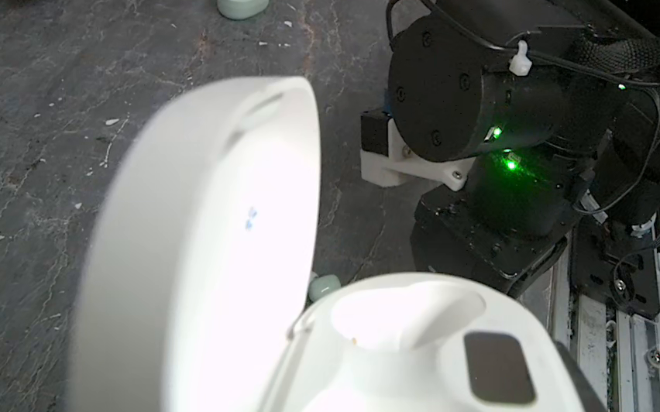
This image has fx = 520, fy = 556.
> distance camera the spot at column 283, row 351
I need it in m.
The depth is 0.088 meters.
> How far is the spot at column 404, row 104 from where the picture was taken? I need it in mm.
Looks like 220 millimeters.
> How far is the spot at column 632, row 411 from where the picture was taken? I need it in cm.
It's roughly 35.0 centimeters from the lens.
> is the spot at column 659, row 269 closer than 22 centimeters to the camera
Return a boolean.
false
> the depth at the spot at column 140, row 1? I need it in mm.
The spot at column 140, row 1 sits about 545 millimeters away.
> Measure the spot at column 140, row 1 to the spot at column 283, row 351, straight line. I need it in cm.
It's about 53.8 centimeters.
